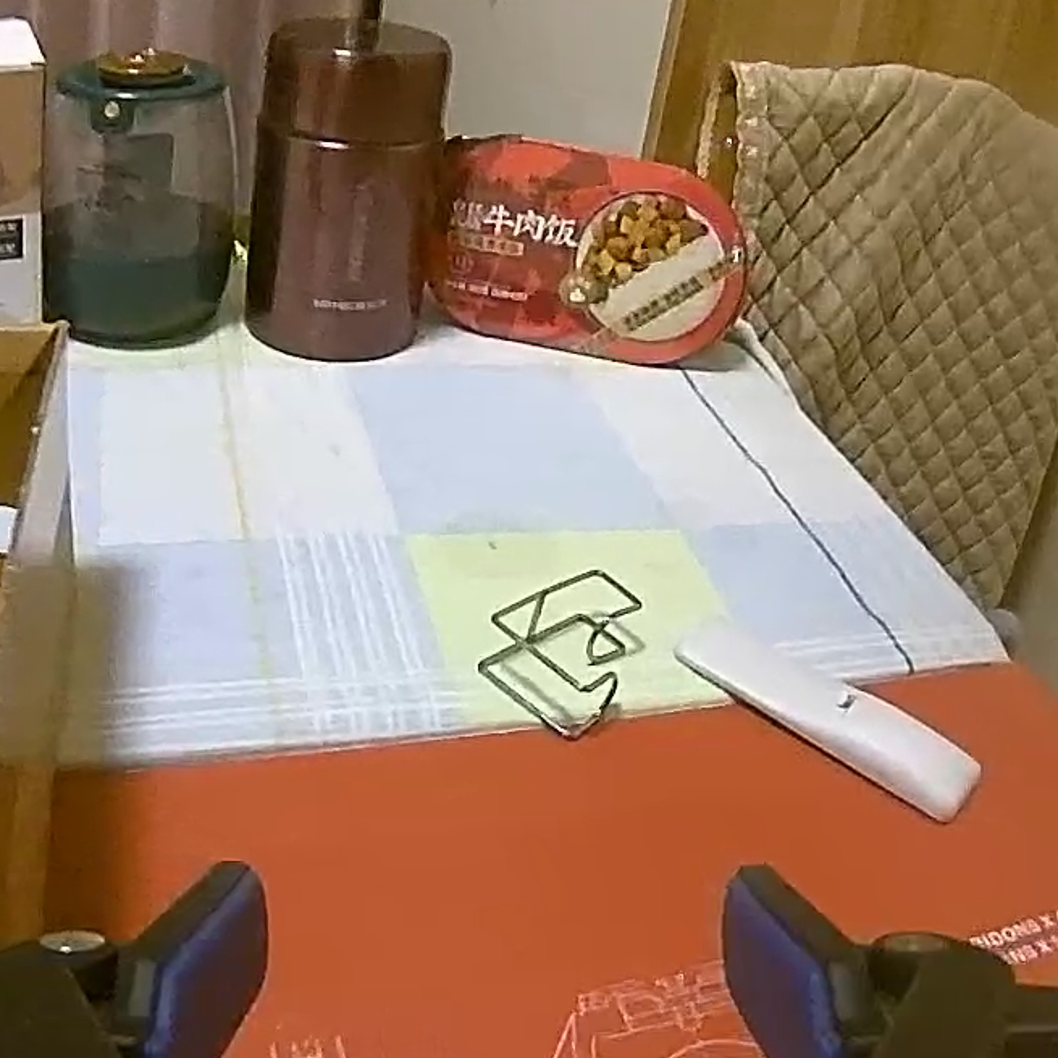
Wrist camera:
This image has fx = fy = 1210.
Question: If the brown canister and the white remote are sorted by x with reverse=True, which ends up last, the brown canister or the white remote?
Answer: The brown canister

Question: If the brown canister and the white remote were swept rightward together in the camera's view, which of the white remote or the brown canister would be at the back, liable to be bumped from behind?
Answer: The brown canister

